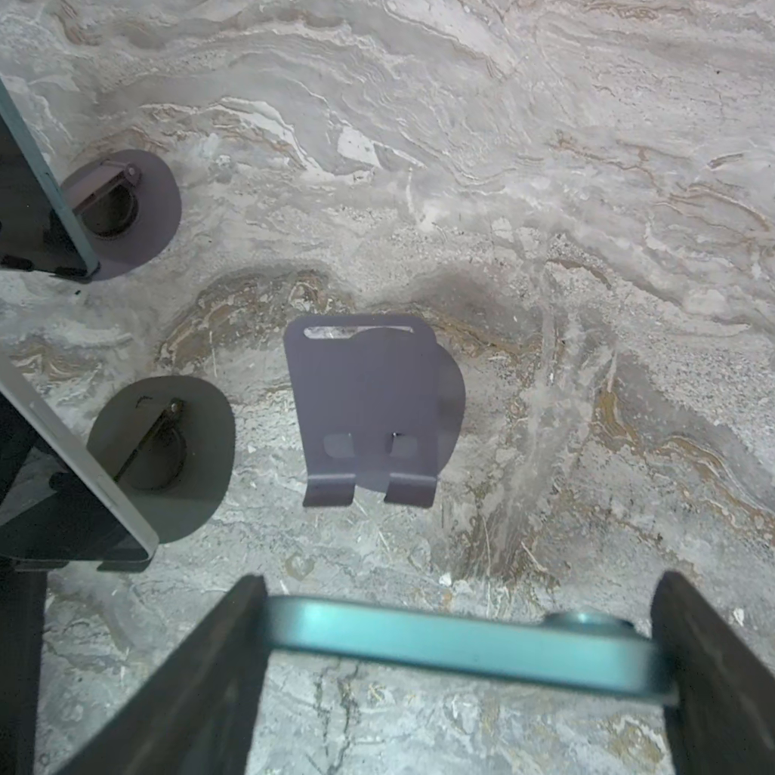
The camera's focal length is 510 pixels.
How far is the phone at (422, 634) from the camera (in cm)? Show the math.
Real size: about 6.3 cm
Edges: (266, 613), (666, 669)
Apparent size = sqrt((666 - 266)^2 + (669 - 613)^2) = 404 px
Distance = focal length * real size / apparent size = 510 * 6.3 / 404 = 8.0 cm
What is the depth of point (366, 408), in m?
0.214
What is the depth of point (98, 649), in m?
0.250
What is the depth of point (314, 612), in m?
0.081
